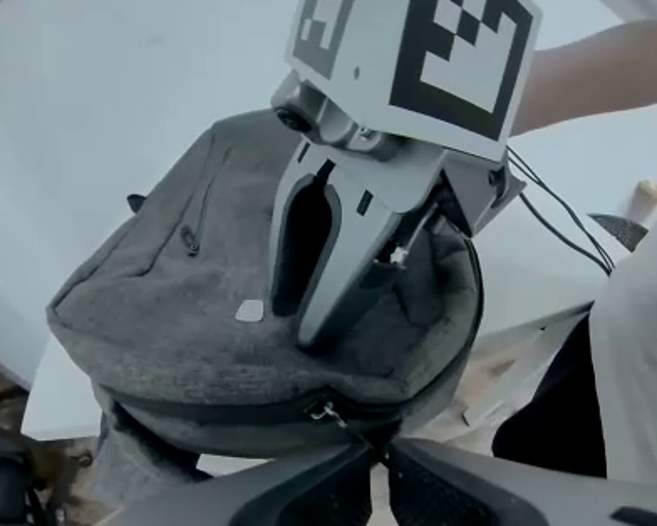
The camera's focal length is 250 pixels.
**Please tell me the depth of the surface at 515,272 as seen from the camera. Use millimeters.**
214

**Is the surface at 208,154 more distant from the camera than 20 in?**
no

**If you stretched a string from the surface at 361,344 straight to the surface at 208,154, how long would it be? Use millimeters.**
293

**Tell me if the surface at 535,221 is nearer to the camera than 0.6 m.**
yes

